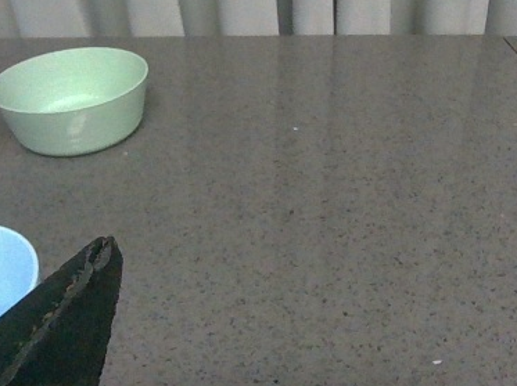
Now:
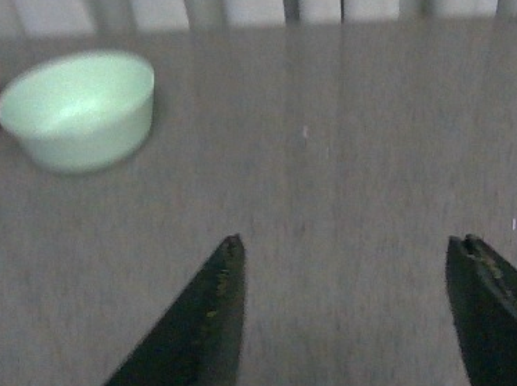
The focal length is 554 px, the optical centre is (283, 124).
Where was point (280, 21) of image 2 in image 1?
[274, 33]
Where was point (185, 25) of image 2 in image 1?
[179, 33]
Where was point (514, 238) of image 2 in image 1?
[502, 227]
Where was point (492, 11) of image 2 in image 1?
[480, 33]
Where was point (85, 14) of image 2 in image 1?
[81, 18]
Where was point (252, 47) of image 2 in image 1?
[246, 53]
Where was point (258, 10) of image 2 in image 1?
[252, 22]
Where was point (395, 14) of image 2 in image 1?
[387, 32]
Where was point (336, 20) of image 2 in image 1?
[328, 33]
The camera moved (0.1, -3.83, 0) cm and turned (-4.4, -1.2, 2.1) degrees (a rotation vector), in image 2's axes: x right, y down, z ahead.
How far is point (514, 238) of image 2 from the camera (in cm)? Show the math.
In image 1: (502, 227)
Lens distortion: small
Without the rotation = (502, 227) rotated by (4.4, 1.2, -2.1) degrees = (516, 176)
Parallax in y = 176 - 238 = -62 px
Pixels from centre = 176 - 124 = 52 px
Depth = (focal length * move down - pixels from centre * move ahead) / parallax = (554 * (-3.83) - 52 * 0) / (-62) = (-2121.82 - 0) / (-62) = -2121.82 / (-62) = 34.2 cm
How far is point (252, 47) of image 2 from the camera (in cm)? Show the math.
In image 1: (246, 53)
Lens distortion: small
Without the rotation = (246, 53) rotated by (4.4, 1.2, -2.1) degrees = (254, 11)
Parallax in y = 11 - 47 = -36 px
Pixels from centre = 11 - 124 = -113 px
Depth = (focal length * move down - pixels from centre * move ahead) / parallax = (554 * (-3.83) - (-113) * 0) / (-36) = (-2121.82 - 0) / (-36) = -2121.82 / (-36) = 58.9 cm
